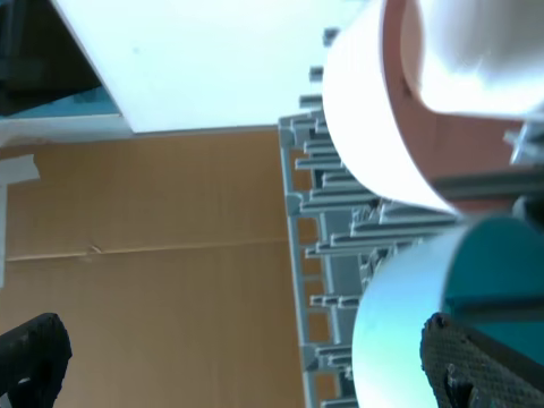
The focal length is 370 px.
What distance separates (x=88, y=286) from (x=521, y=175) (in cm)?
62.9

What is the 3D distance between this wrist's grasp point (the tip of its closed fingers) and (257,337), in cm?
55.9

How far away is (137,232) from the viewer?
0.636m

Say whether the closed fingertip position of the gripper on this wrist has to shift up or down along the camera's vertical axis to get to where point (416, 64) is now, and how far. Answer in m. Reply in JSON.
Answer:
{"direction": "up", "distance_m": 0.081}

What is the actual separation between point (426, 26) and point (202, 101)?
20.13 inches

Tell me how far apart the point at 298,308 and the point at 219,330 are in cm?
22.0

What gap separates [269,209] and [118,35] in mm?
368

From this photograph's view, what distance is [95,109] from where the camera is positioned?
0.675 meters

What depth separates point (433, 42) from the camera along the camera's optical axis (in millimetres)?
122

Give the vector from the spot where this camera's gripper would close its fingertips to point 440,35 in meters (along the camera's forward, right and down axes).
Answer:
(0.025, 0.062, -0.087)

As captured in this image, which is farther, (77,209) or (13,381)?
(77,209)

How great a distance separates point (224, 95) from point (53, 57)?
375 millimetres

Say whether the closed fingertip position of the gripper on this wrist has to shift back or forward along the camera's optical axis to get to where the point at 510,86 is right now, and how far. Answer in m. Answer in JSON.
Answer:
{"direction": "forward", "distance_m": 0.020}

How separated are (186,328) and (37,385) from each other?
0.562 m

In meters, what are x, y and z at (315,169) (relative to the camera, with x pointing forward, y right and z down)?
(0.494, 0.056, -0.046)

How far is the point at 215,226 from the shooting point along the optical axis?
2.141 ft

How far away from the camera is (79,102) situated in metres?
0.676

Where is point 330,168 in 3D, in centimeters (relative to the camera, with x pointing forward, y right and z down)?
(44.9, 6.8, -4.3)

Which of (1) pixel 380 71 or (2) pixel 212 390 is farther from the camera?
(2) pixel 212 390

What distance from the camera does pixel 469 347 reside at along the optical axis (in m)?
0.079

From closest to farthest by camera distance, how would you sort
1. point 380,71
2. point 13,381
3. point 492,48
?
point 13,381, point 492,48, point 380,71

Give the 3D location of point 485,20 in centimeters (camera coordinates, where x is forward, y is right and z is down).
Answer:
(10.8, 6.0, -5.1)

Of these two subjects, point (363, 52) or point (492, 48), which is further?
point (363, 52)

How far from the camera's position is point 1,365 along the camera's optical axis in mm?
68

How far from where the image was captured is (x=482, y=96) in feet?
0.394

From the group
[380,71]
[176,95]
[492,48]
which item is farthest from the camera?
[176,95]

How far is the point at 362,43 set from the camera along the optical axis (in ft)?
0.471
